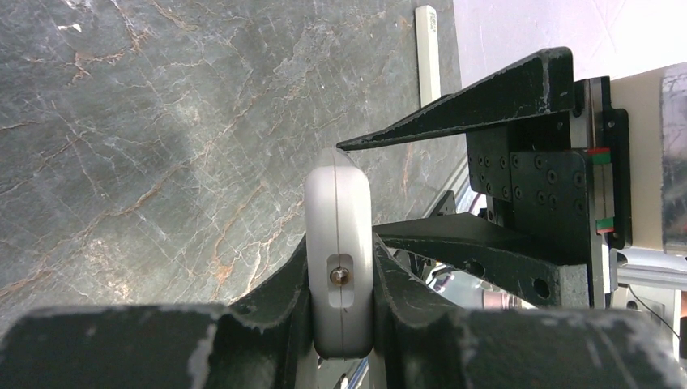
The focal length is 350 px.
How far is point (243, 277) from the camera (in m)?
0.244
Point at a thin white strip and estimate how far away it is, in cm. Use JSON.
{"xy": [427, 49], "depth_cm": 48.9}
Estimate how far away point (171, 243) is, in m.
0.200
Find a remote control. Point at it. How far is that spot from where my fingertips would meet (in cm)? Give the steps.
Where the fingertips would meet: pixel (344, 239), depth: about 14.9 cm
Remote control: pixel (339, 243), depth: about 8.7 cm
Ahead = object depth - fingertip depth = 8.7 - 14.9 = -6.2 cm
Right of the fingertips: about 0.0 cm
Down from the fingertips: about -0.7 cm
Distance = sqrt(ahead^2 + right^2 + down^2) = sqrt((-6.2)^2 + 0.0^2 + (-0.7)^2) = 6.2 cm
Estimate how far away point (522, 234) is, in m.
0.158
